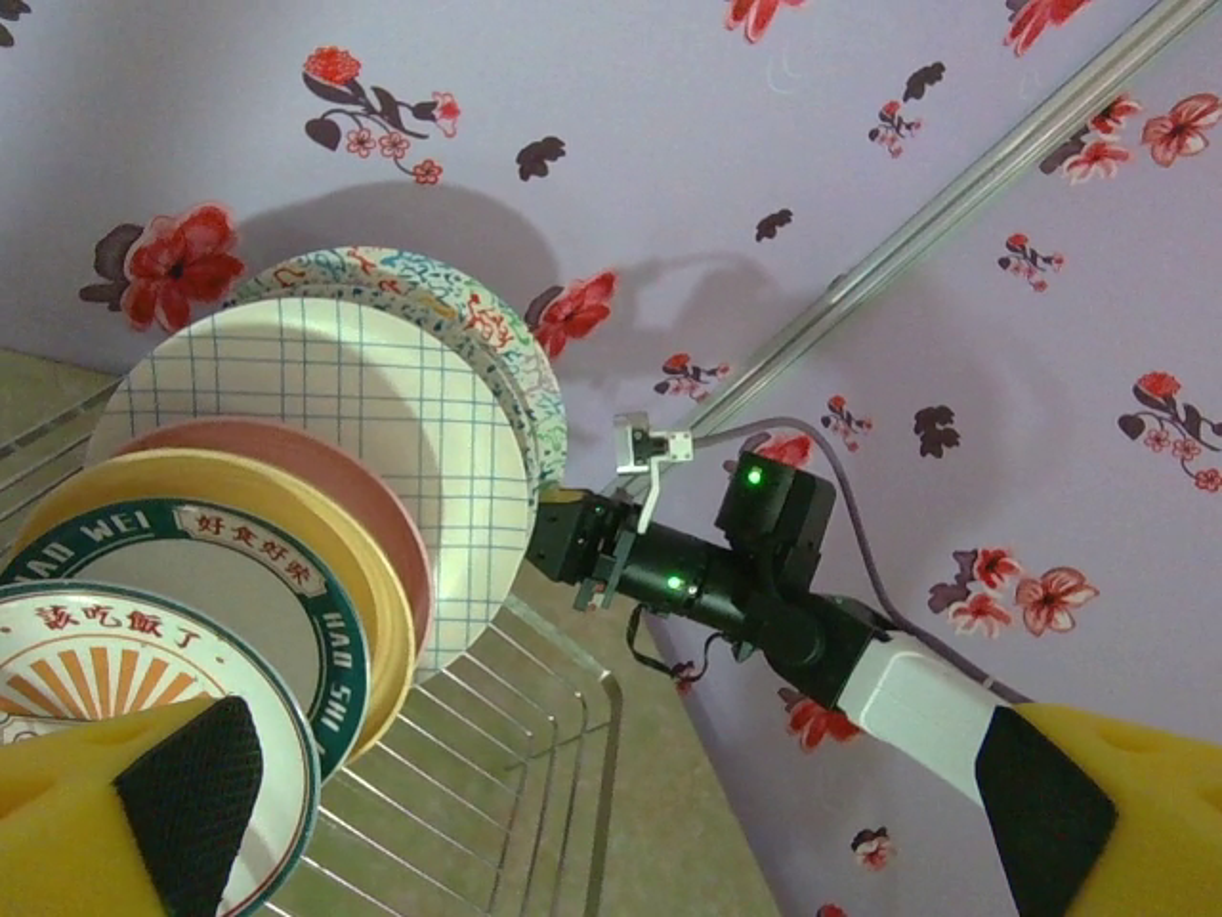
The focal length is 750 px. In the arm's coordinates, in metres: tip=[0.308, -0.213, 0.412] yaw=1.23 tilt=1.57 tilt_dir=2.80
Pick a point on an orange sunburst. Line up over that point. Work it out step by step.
Orange sunburst: pixel (132, 667)
Going straight down, the gripper lands: below the picture
Gap right in the picture ≈ -0.043 m
Gap up in the picture ≈ 0.157 m
Picture right, in the arm's axes = (cos(yaw), sin(yaw)) = (cos(1.23), sin(1.23)) = (0.334, 0.942)
Picture up, in the arm's axes = (-sin(yaw), cos(yaw)) = (-0.942, 0.334)
Move = gap right * picture right + gap up * picture up = -0.043 * (0.334, 0.942) + 0.157 * (-0.942, 0.334) = (-0.162, 0.012) m
Goal = tip + move = (0.308, -0.213) + (-0.162, 0.012) = (0.146, -0.201) m
Distance to move = sqrt((-0.162)^2 + 0.012^2) = 0.162 m
Lined up to begin with (within 0.02 m)? 0.162 >= 0.02, so no
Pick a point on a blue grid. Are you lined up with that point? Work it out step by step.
Blue grid: pixel (344, 371)
Going straight down, the gripper lands: below the picture
Gap right in the picture ≈ -0.053 m
Gap up in the picture ≈ 0.343 m
Picture right, in the arm's axes = (cos(yaw), sin(yaw)) = (cos(1.23), sin(1.23)) = (0.334, 0.942)
Picture up, in the arm's axes = (-sin(yaw), cos(yaw)) = (-0.942, 0.334)
Move = gap right * picture right + gap up * picture up = -0.053 * (0.334, 0.942) + 0.343 * (-0.942, 0.334) = (-0.341, 0.065) m
Goal = tip + move = (0.308, -0.213) + (-0.341, 0.065) = (-0.033, -0.148) m
Distance to move = sqrt((-0.341)^2 + 0.065^2) = 0.347 m
Lined up (within 0.02 m)? 0.347 >= 0.02, so no
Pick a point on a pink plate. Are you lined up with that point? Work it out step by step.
Pink plate: pixel (371, 488)
Going straight down, the gripper lands: below the picture
Gap right in the picture ≈ -0.006 m
Gap up in the picture ≈ 0.260 m
Picture right, in the arm's axes = (cos(yaw), sin(yaw)) = (cos(1.23), sin(1.23)) = (0.334, 0.942)
Picture up, in the arm's axes = (-sin(yaw), cos(yaw)) = (-0.942, 0.334)
Move = gap right * picture right + gap up * picture up = -0.006 * (0.334, 0.942) + 0.260 * (-0.942, 0.334) = (-0.247, 0.081) m
Goal = tip + move = (0.308, -0.213) + (-0.247, 0.081) = (0.061, -0.132) m
Distance to move = sqrt((-0.247)^2 + 0.081^2) = 0.260 m
Lined up (within 0.02 m)? 0.260 >= 0.02, so no
